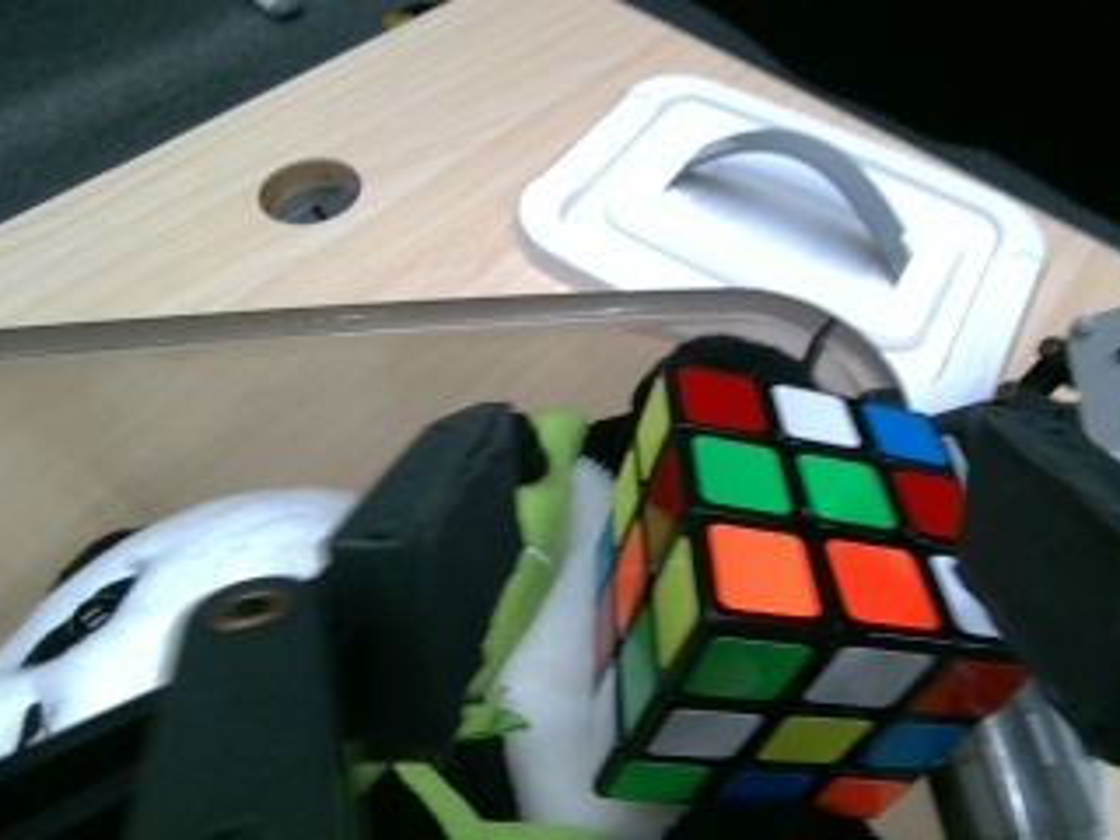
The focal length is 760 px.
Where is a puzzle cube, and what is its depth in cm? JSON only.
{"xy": [806, 666], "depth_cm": 11.7}
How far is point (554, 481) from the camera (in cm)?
17.9
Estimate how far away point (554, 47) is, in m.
0.470
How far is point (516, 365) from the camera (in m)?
0.192
